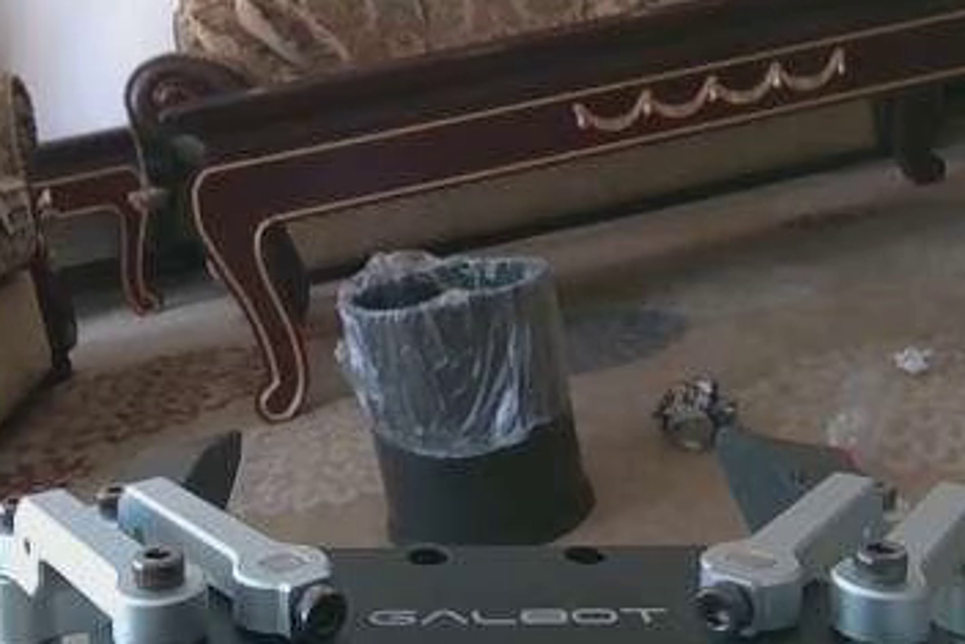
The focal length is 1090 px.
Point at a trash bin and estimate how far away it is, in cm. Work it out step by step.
Position in the image: (450, 354)
Endpoints: (369, 415), (566, 380)
Apparent span = √((566 - 369)² + (415 - 380)²) = 200 px
True span ≈ 20.2 cm
Depth = focal length · true span / apparent span = 1090 · 20.2 / 200 = 110.1 cm
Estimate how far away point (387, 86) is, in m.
1.629
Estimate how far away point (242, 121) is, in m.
1.624
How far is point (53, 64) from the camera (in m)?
3.585
